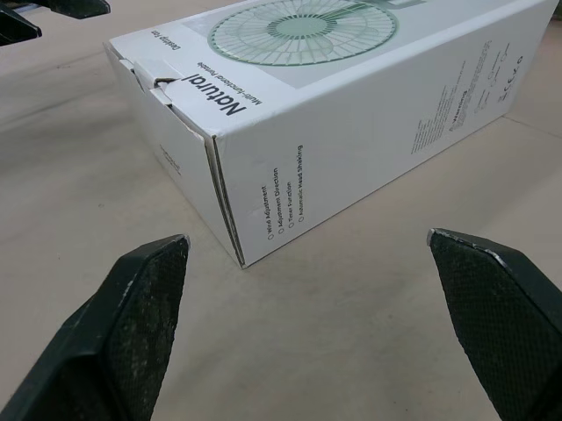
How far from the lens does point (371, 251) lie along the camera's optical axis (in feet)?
0.617

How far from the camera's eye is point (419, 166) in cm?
22.9

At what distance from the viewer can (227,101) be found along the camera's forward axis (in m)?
0.144

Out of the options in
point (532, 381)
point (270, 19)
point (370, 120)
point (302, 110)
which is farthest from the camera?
point (270, 19)

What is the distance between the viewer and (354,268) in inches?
7.14

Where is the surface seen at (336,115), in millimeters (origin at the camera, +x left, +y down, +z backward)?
(-24, -43, -156)

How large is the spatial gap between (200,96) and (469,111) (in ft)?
0.560

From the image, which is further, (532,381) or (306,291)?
(306,291)

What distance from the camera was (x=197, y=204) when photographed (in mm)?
199

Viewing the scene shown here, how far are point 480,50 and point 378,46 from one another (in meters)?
0.066

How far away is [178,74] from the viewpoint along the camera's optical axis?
16.9 cm

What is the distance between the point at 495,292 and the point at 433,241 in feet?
0.101

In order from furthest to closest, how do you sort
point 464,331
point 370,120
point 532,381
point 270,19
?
1. point 270,19
2. point 370,120
3. point 464,331
4. point 532,381

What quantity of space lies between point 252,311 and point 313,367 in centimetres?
4.0

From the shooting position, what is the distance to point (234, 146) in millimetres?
133

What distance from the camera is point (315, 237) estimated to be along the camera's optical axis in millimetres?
197

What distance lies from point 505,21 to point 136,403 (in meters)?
0.235

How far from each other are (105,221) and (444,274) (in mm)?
203

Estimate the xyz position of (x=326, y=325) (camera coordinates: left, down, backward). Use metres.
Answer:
(-0.020, 0.054, -0.160)

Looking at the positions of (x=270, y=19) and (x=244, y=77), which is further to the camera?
(x=270, y=19)

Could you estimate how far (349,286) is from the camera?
0.572ft

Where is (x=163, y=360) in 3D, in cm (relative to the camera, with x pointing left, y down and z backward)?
(2.7, 3.4, -7.7)

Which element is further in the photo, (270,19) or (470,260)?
(270,19)
